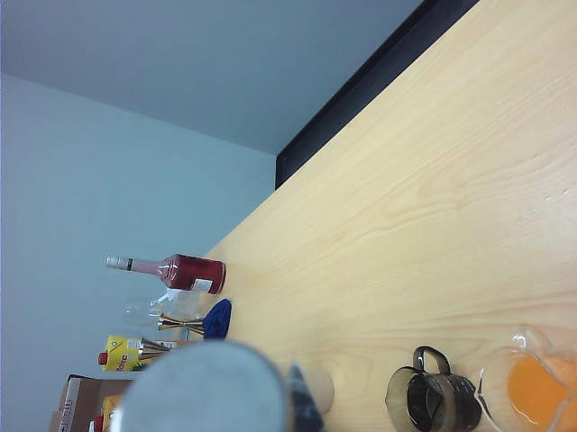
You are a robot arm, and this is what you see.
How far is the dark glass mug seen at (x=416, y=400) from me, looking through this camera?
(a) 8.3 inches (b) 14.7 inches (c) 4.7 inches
b
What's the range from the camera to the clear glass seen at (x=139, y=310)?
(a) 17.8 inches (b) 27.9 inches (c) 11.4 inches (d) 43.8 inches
d
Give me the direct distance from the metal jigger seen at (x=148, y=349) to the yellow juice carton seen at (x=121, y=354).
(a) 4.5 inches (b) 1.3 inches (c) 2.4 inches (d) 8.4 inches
c
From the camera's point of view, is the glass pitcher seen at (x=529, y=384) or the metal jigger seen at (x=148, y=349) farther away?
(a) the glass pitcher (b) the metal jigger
b
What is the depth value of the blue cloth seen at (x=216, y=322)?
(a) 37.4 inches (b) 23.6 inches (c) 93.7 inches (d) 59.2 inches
a
